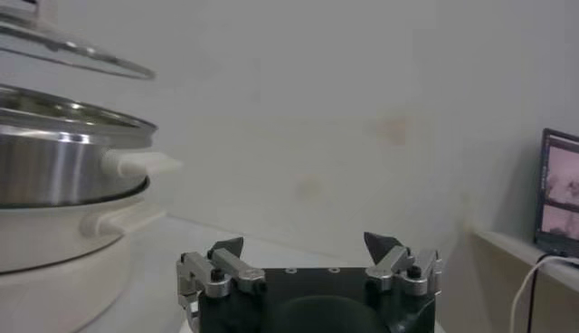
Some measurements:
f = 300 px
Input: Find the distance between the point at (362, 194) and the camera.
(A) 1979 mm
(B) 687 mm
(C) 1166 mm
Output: B
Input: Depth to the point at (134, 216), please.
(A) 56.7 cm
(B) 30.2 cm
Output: B
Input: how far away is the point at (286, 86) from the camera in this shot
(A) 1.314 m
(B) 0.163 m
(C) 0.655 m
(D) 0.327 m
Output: C
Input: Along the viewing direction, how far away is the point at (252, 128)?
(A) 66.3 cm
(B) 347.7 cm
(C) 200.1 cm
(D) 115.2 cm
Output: A
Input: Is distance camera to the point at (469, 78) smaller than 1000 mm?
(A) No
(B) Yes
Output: B
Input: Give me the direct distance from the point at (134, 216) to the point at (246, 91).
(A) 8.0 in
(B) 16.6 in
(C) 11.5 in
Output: B
